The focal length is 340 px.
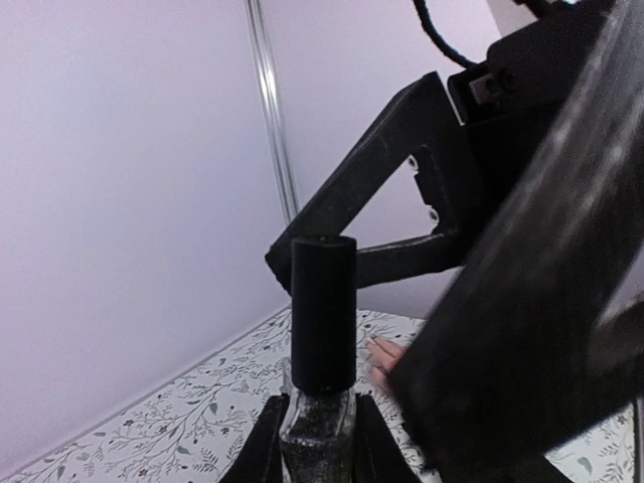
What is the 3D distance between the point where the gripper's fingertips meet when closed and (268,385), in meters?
0.478

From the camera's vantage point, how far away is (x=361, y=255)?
0.100 m

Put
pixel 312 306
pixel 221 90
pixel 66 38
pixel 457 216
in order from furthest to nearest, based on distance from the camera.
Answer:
pixel 221 90
pixel 66 38
pixel 457 216
pixel 312 306

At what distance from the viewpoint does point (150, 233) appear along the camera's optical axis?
563 millimetres

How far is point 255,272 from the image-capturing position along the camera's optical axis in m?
0.757

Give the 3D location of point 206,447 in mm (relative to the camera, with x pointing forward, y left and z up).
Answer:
(398, 155, -292)

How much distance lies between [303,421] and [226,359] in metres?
0.599

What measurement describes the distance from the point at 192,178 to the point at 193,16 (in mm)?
354

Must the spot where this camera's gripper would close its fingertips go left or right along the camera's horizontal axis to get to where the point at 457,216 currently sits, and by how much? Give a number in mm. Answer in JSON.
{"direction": "right", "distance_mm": 46}

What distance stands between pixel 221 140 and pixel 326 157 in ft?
0.743

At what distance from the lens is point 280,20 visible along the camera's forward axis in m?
0.678

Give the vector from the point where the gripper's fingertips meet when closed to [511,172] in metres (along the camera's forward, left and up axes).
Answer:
(0.009, -0.066, 0.074)

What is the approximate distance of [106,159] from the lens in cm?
49.1

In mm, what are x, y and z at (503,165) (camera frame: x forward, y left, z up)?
(105, -64, 25)

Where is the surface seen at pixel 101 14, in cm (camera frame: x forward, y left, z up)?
(43.8, 38.9, 39.8)

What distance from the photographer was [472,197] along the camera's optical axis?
0.110m

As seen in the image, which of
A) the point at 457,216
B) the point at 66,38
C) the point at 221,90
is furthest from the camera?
the point at 221,90

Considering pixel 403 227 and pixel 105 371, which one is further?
pixel 403 227

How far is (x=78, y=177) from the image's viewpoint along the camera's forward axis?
0.456 m

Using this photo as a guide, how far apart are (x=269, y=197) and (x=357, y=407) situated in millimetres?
730

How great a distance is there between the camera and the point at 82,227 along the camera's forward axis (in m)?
0.464

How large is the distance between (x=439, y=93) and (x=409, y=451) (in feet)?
1.300

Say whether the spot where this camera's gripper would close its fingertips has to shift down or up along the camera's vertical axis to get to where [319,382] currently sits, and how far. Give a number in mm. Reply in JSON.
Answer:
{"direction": "up", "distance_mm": 19}

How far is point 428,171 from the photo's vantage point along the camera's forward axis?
0.354 ft

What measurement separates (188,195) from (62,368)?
1.294 feet

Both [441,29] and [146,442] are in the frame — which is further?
[441,29]

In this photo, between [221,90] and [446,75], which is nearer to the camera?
[446,75]
